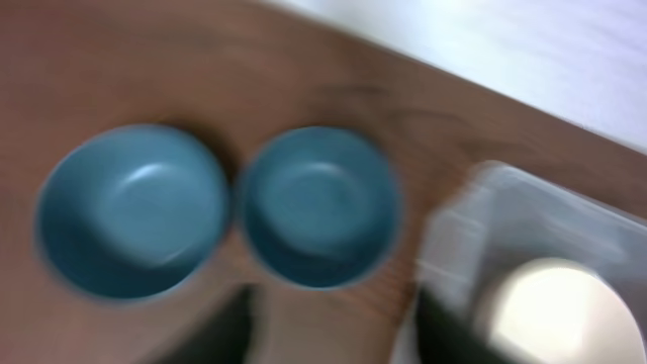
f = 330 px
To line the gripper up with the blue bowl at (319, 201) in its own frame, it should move 1cm left and 13cm down.
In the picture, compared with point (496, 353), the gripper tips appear higher.
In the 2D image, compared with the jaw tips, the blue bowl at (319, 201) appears higher.
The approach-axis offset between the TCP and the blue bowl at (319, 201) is 28cm.
